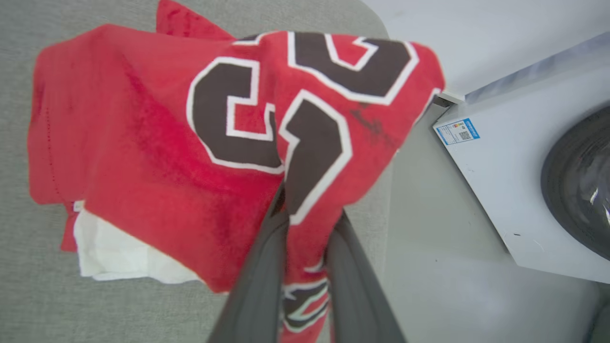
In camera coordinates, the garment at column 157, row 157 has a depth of 113 millimetres.
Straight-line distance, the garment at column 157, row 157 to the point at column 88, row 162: 42 millimetres.
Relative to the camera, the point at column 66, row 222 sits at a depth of 142 millimetres.
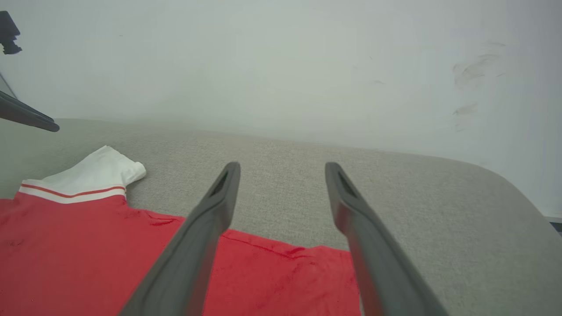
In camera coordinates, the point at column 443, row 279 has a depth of 197 millimetres.
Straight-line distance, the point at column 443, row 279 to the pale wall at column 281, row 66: 479 millimetres.
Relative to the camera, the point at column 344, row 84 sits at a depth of 503 millimetres.
